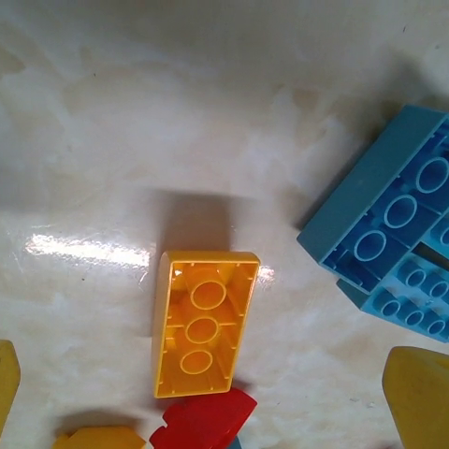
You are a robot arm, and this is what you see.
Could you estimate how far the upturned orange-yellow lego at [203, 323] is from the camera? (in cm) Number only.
13.8

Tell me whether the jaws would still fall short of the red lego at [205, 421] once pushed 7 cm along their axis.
No

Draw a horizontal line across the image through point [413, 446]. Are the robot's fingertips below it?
No

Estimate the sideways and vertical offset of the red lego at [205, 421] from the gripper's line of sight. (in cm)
right by 0.2, then down by 7.5

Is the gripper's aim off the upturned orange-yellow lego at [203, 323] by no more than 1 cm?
No

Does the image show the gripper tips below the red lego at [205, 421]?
No

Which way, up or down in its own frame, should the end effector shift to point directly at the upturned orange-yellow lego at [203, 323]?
down

